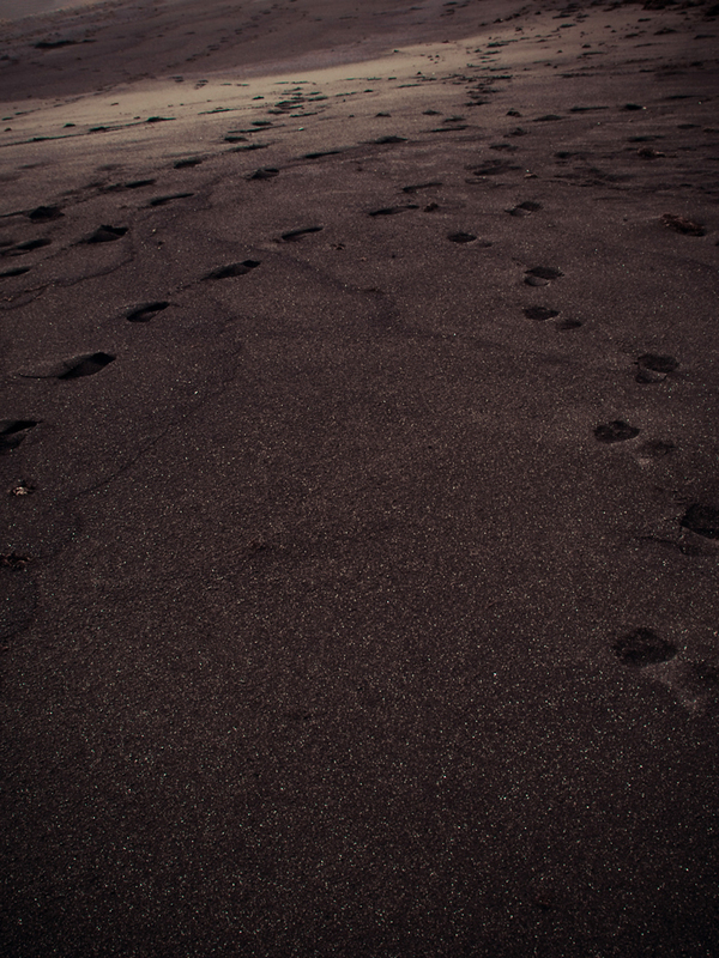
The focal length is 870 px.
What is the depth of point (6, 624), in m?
1.659
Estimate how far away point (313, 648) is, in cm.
157.9
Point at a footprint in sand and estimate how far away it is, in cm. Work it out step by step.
Location: (73, 368)
Endpoints: (24, 377), (114, 358)
Size in pixels = √((114 - 24)² + (377 - 358)²) = 92 px
Real size ≈ 25.0 cm
Distance = focal length × real size / size in pixels = 870 × 25.0 / 92 = 236.4 cm
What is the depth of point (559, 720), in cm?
146.2
